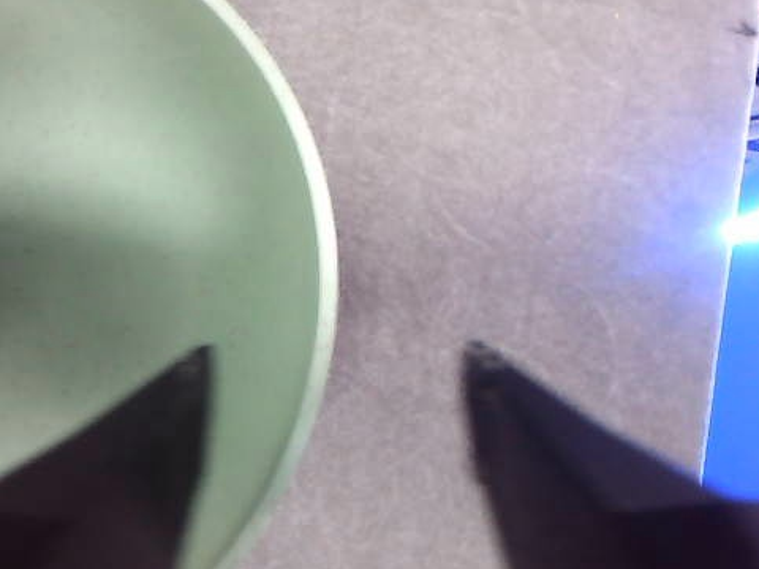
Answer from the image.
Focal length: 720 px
<question>The green bowl at (x=76, y=190) within 5.3 centimeters of the fingers' ends? Reply YES or NO.</question>
<answer>NO</answer>
